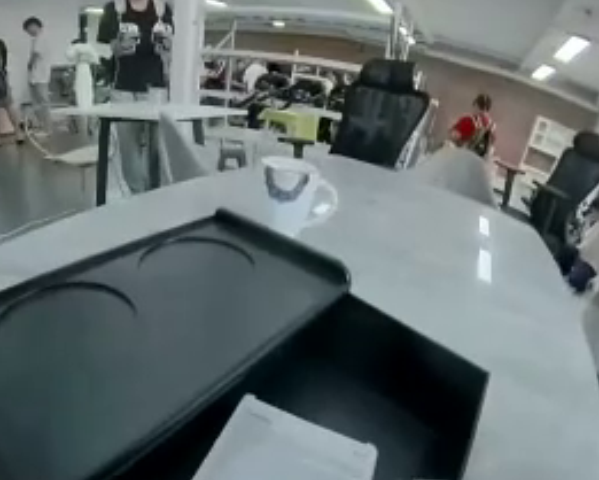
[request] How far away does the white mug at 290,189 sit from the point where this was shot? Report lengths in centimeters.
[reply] Roughly 44.0 cm.
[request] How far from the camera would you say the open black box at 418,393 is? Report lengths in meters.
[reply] Roughly 0.237 m.
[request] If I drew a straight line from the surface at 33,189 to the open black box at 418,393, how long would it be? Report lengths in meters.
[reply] Roughly 3.278 m.
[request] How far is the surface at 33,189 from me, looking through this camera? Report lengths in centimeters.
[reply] Roughly 249.1 cm.
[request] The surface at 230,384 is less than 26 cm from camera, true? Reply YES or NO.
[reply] YES.
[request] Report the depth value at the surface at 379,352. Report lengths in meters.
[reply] Roughly 0.251 m.
